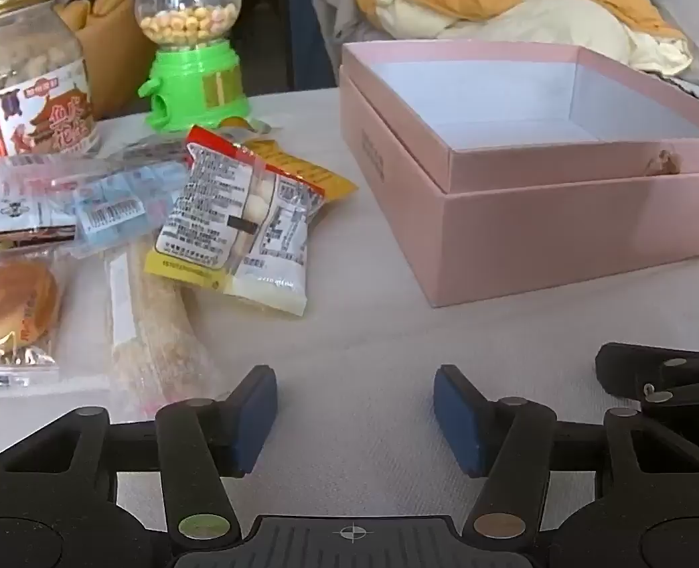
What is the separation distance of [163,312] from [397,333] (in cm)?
8.6

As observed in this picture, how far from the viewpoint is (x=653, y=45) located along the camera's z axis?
774mm

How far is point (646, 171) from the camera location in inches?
7.19

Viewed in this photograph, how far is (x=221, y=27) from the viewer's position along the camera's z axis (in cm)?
34.4

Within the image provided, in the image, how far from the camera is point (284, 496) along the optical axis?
0.443 ft

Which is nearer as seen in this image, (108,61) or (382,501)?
(382,501)

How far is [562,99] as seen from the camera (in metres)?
0.362

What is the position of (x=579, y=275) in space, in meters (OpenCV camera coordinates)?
(0.102, -0.003, 0.206)

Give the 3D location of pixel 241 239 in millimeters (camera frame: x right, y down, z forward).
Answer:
(-44, -18, 199)

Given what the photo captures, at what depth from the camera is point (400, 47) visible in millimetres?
319

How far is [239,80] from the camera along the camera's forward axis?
0.383m

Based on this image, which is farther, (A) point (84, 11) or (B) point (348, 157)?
(A) point (84, 11)

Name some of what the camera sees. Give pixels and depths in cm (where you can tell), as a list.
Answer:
- white cloth [363, 341]: 18.5 cm
- gold lid [1, 8]: 24.6 cm
- green candy dispenser [191, 39]: 33.9 cm
- clear wrapper [5, 311]

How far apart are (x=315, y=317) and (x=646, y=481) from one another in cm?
14.7

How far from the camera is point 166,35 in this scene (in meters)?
0.329

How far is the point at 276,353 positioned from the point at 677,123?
27.7cm

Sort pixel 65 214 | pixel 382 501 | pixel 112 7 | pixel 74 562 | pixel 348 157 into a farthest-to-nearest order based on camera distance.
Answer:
pixel 112 7 → pixel 348 157 → pixel 65 214 → pixel 382 501 → pixel 74 562

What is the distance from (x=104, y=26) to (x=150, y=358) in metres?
1.397
